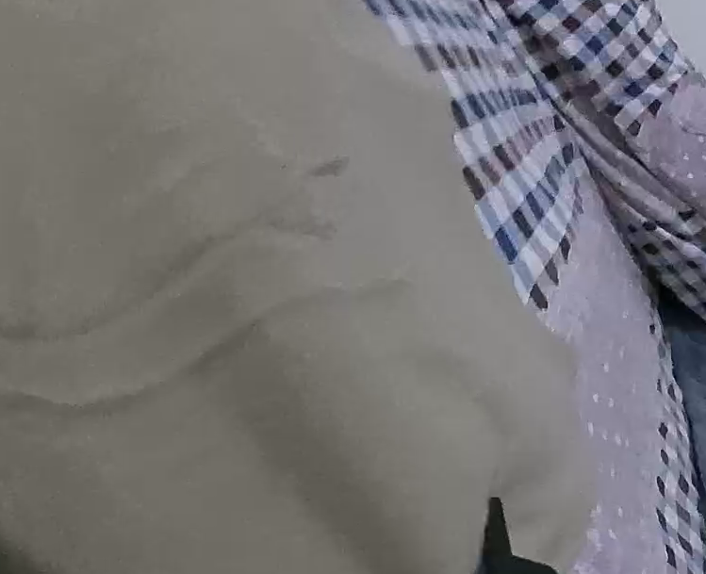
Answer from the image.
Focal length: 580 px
[INFO] the surface at (643, 54) depth from viewpoint: 754 millimeters.
[INFO] the surface at (505, 87)-the surface at (641, 531) closer to camera: The surface at (641, 531).
[INFO] depth at the surface at (673, 370): 792 millimeters.
[INFO] measured depth of the surface at (636, 286): 791 millimeters.
[INFO] depth margin the surface at (612, 42) over the surface at (535, 167): 192 millimeters.
[INFO] 3D distance between the surface at (612, 42) and the surface at (643, 54): 54 millimeters.
